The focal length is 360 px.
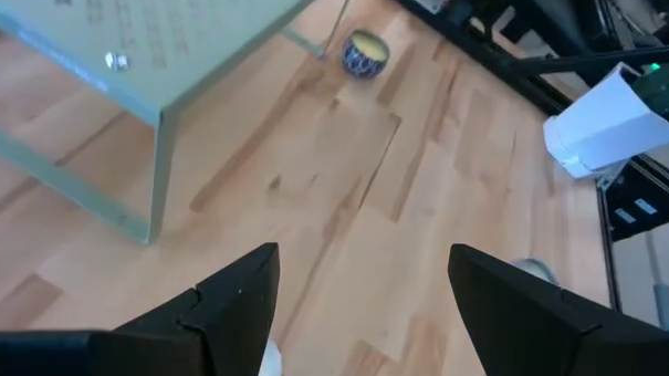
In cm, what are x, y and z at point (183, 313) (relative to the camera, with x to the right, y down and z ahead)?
(-2.7, 2.3, 6.3)

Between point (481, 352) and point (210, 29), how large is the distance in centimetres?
18.8

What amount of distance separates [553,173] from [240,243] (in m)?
0.52

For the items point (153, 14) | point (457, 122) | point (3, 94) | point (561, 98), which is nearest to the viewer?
point (153, 14)

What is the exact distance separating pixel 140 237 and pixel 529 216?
46.9cm

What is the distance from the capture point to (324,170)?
0.37 metres

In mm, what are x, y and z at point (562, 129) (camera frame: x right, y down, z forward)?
(379, -97, 594)

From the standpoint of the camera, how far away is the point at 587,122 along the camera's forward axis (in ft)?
1.83

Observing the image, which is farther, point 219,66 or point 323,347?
point 323,347

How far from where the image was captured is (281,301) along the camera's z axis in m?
0.29

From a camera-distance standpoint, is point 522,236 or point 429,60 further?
point 429,60

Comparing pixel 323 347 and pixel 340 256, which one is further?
pixel 340 256

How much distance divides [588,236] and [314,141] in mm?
441

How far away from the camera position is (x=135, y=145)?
0.982 feet

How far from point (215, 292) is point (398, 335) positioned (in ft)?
0.91

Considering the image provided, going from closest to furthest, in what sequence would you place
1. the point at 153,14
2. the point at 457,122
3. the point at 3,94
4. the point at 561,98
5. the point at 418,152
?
1. the point at 153,14
2. the point at 3,94
3. the point at 418,152
4. the point at 457,122
5. the point at 561,98

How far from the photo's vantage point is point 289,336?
10.83 inches

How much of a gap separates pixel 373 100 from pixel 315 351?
1.036 feet

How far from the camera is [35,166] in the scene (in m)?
0.26

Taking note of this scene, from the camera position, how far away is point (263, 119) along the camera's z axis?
1.222 feet

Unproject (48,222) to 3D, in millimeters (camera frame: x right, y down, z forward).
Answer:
(-198, 24, 244)

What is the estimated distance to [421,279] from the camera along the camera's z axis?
358 millimetres

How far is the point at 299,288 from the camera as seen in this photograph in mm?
298
